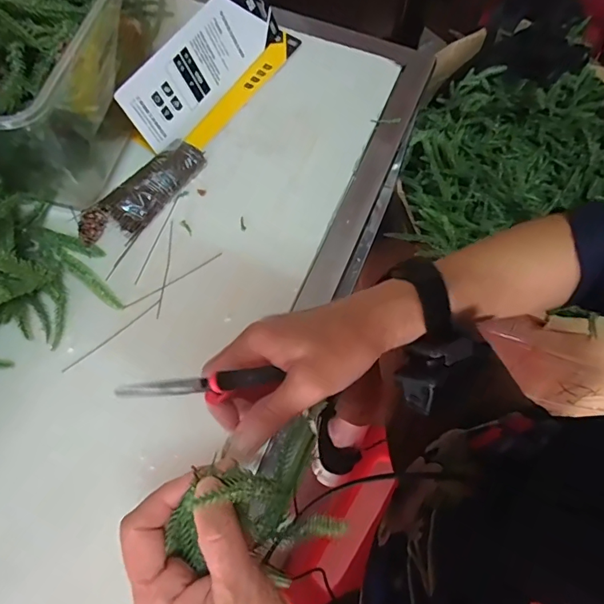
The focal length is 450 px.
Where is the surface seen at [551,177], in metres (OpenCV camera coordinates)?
(0.481, -0.241, 0.869)

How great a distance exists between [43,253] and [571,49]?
3.086 feet

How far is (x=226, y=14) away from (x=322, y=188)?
8.35 inches

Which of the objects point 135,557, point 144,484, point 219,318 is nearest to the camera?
point 135,557

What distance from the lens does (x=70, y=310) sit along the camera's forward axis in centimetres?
39.6

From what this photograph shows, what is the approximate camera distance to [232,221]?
439mm

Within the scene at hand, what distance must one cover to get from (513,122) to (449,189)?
0.222 m

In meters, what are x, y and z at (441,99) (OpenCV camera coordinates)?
(0.259, -0.377, 0.839)

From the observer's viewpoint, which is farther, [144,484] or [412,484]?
[412,484]

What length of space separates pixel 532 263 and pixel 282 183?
25.4 centimetres

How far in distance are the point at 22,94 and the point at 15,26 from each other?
0.049 m

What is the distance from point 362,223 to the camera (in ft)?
1.414

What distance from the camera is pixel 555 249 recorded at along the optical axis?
309mm

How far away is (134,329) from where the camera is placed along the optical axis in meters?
0.396

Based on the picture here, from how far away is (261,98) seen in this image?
0.499m

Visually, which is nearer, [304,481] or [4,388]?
[4,388]

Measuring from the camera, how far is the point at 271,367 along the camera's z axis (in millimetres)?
275

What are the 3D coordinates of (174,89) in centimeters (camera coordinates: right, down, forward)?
(-12.7, -21.2, 44.9)

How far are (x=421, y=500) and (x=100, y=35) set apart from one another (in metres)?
0.521

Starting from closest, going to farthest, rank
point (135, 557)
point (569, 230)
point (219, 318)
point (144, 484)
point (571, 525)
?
point (135, 557), point (571, 525), point (569, 230), point (144, 484), point (219, 318)

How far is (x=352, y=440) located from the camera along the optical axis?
0.827 meters

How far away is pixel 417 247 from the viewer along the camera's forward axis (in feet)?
2.266
